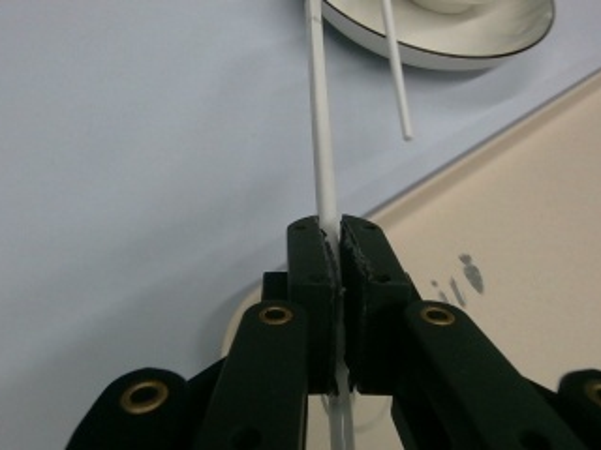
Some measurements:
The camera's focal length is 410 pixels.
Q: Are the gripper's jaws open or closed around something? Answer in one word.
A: Closed
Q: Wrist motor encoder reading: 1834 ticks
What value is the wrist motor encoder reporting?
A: The wrist motor encoder is reporting 1834 ticks.
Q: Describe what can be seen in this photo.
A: A black gripper with brass-coloured rivets reaches in from the bottom and holds a thin white stick. Near the top, a second white stick and part of a white dish with a dark rim can be seen. The background is a pale bluish-grey surface with a beige area on the right that has a few dark grey marks.
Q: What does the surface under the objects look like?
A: It is a smooth, pale bluish-grey surface next to a beige area.
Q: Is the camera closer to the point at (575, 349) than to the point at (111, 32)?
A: yep
